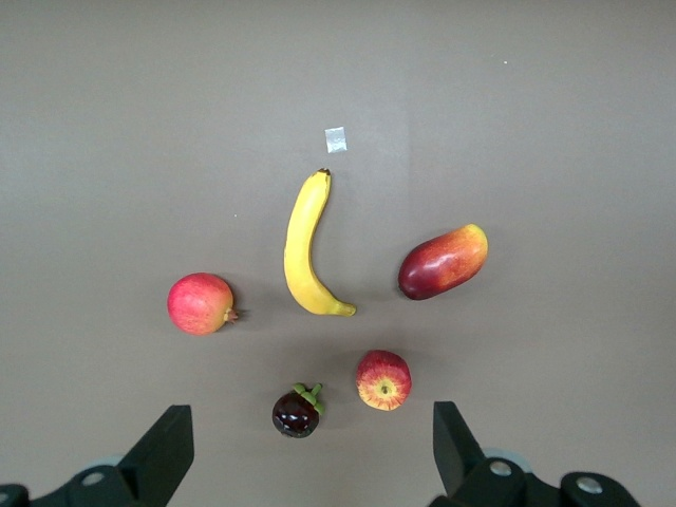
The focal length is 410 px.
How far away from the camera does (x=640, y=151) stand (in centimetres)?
50.6

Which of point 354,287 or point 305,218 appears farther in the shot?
point 354,287

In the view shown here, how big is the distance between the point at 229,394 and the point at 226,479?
13.0cm

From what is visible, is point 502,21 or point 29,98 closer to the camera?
point 502,21

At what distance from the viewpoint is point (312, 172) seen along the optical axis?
1.718ft

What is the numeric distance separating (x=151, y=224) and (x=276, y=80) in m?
0.247

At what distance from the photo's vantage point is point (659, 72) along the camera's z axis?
493 millimetres

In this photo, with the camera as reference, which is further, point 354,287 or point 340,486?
point 340,486

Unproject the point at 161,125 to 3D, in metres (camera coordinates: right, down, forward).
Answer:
(-0.231, -0.171, 0.522)

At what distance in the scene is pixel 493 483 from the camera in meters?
0.098

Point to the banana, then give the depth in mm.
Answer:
[307, 248], 514 mm

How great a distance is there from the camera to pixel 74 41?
51.2 centimetres

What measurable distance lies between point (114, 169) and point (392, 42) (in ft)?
1.279

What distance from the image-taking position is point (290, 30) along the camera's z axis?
19.74 inches

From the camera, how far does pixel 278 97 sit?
0.512 metres

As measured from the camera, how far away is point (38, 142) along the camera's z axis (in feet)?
1.739

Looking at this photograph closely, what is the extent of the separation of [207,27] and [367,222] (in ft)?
1.027

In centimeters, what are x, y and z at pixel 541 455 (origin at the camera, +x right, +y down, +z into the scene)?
(27.7, 27.4, 56.3)

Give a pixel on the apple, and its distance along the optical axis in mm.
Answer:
(382, 378), 487 mm

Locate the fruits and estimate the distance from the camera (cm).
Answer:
[296,415], 51.7 cm
